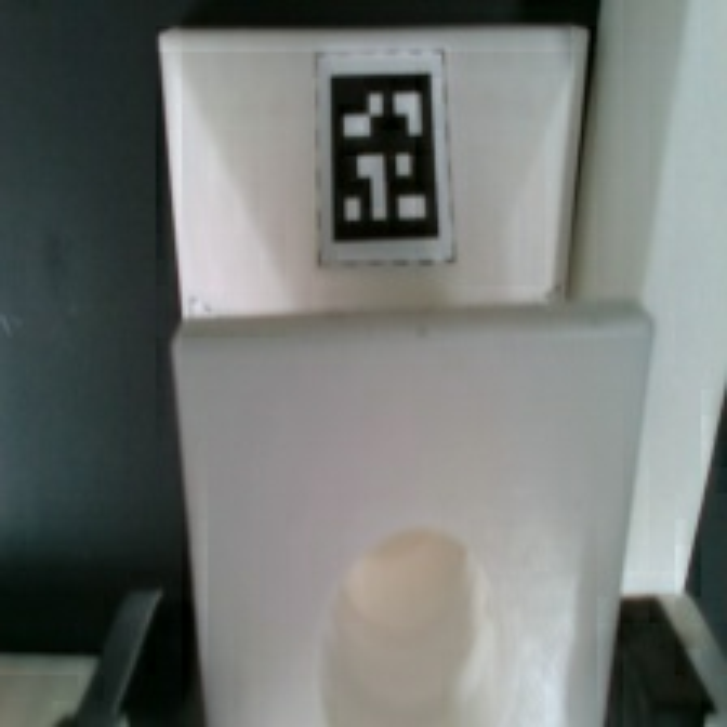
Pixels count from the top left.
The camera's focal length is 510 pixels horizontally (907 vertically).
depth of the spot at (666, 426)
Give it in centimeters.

Its depth is about 9.9 cm.

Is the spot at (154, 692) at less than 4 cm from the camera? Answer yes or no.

no

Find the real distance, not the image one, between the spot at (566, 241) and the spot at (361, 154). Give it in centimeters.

The distance is about 3.9 cm.

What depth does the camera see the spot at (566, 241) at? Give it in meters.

Somewhere near 0.095 m.

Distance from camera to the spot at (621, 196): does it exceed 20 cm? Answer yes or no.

no

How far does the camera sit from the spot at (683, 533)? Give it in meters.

0.105 m from the camera.

